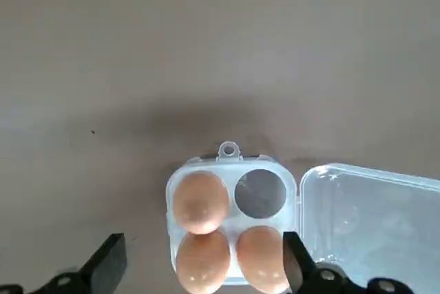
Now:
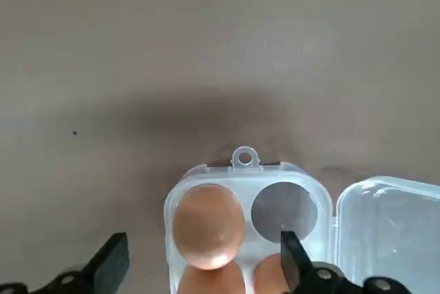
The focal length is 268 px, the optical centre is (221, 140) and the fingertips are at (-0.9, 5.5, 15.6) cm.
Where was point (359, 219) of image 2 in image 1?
[319, 197]
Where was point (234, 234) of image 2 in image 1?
[220, 207]
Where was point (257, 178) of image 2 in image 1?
[239, 166]
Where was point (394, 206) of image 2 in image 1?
[345, 187]
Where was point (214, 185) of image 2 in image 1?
[205, 172]
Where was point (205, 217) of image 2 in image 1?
[198, 196]
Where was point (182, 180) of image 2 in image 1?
[180, 168]
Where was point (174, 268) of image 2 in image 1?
[174, 237]
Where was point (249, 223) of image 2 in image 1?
[233, 202]
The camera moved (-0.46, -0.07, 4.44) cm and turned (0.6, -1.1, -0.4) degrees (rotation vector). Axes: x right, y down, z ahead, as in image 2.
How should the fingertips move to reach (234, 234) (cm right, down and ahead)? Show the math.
In image 1: (220, 207)
Lens distortion: small
Corrected for the turn = (220, 207) rotated by (-0.6, 1.1, 0.4) degrees = (225, 210)
Shift in y = 210 - 234 = -24 px
Pixels from centre = 210 - 140 = 70 px
Depth = (focal length * move down - pixels from centre * move ahead) / shift = (268 * (-0.07) - 70 * 4.44) / (-24) = (-18.76 - 310.8) / (-24) = -329.56 / (-24) = 13.7 cm
Right of the camera = (x - centre x) * depth / focal length = (234 - 221) * 13.7 / 268 = 0.7 cm
Down from the camera = (y - centre y) * depth / focal length = (234 - 140) * 13.7 / 268 = 4.8 cm
From the fingertips = (right, down, depth) - fingertips = (0.7, 4.8, 13.7) - (-0.9, 5.5, 15.6) = (1.6, -0.7, -1.9) cm
Would closing now pinch that exact spot? yes
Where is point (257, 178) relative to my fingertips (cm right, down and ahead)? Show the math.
In image 1: (239, 166)
Lens distortion: small, but the parallax is too slight for a reliable depth
Depth: about 15.8 cm
Right of the camera = (x - centre x) * depth / focal length = (257 - 221) * 15.8 / 268 = 2.1 cm
Down from the camera = (y - centre y) * depth / focal length = (178 - 140) * 15.8 / 268 = 2.2 cm
From the fingertips = (right, down, depth) - fingertips = (2.1, 2.2, 15.8) - (-0.9, 5.5, 15.6) = (3.0, -3.3, 0.2) cm
Would closing now pinch that exact spot? no
